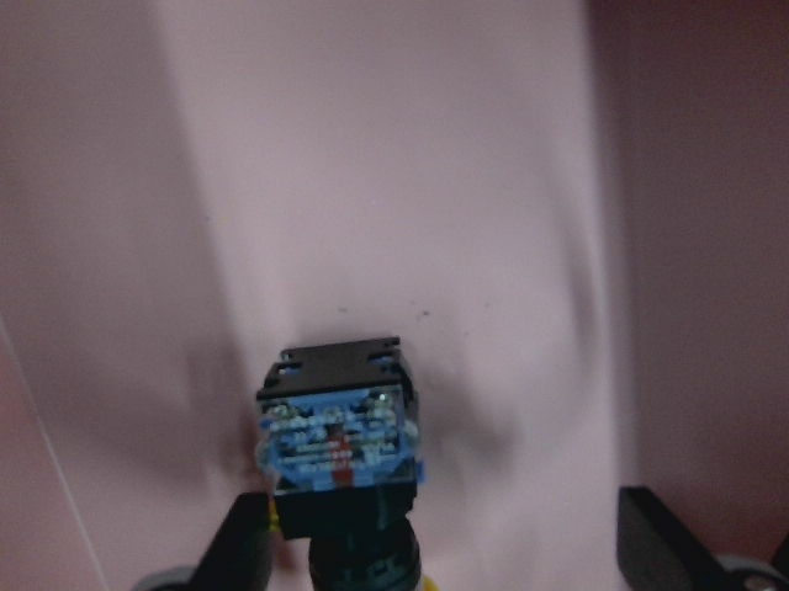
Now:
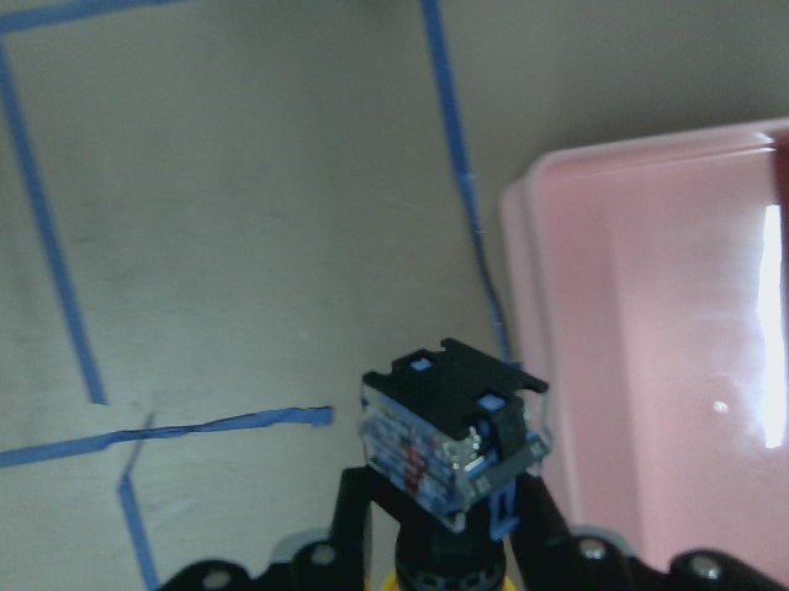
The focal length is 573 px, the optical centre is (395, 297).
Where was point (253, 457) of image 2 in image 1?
out of view
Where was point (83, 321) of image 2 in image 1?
out of view
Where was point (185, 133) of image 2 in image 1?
out of view
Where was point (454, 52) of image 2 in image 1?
out of view
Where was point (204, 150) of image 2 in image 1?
out of view
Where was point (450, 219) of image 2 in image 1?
out of view
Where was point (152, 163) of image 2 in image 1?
out of view
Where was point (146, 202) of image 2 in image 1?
out of view
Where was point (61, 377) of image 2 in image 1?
out of view
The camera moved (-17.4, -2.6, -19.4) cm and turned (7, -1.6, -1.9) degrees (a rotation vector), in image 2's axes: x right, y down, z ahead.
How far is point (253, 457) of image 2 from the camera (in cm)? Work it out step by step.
Match in image 1: out of view, so can't triangulate
Depth ≈ 34.6 cm
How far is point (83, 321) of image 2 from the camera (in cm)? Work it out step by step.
Match in image 1: out of view, so can't triangulate
Depth ≈ 33.1 cm
